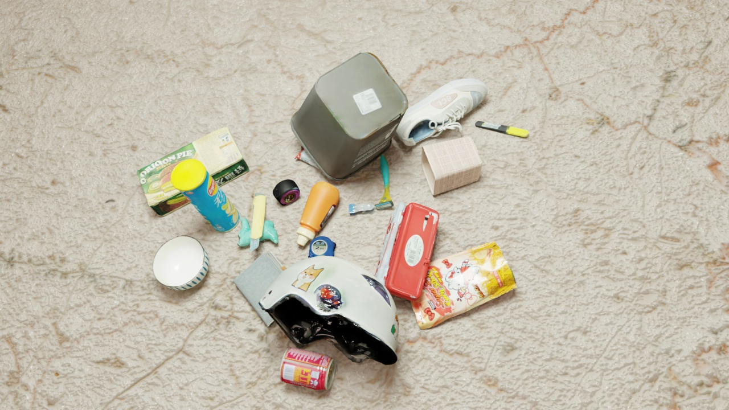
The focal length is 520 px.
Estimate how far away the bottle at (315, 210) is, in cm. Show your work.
Opposite edges: (328, 182), (303, 247)
True size ≈ 15.3 cm
Size in the image = sqrt((328 - 303)^2 + (247 - 182)^2) = 70 px
Depth = focal length * true size / size in the image = 520 * 15.3 / 70 = 113.7 cm
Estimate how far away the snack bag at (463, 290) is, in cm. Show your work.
Opposite edges: (411, 304), (507, 261)
True size ≈ 21.1 cm
Size in the image = sqrt((507 - 411)^2 + (304 - 261)^2) = 105 px
Depth = focal length * true size / size in the image = 520 * 21.1 / 105 = 104.5 cm
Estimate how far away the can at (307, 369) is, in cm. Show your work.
Opposite edges: (281, 363), (334, 375)
True size ≈ 10.3 cm
Size in the image = sqrt((334 - 281)^2 + (375 - 363)^2) = 54 px
Depth = focal length * true size / size in the image = 520 * 10.3 / 54 = 99.2 cm
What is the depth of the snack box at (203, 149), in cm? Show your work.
Opposite edges: (145, 196), (238, 148)
True size ≈ 25.1 cm
Size in the image = sqrt((238 - 145)^2 + (196 - 148)^2) = 105 px
Depth = focal length * true size / size in the image = 520 * 25.1 / 105 = 124.3 cm
